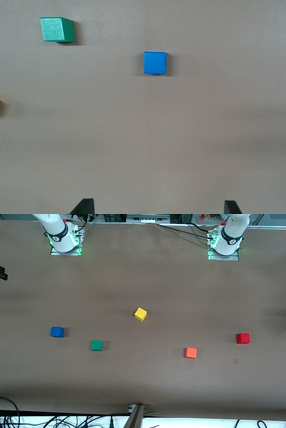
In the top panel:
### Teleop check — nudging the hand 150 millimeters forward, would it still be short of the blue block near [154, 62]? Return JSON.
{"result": true}

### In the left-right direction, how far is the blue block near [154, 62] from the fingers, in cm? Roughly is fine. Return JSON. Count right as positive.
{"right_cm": -3}

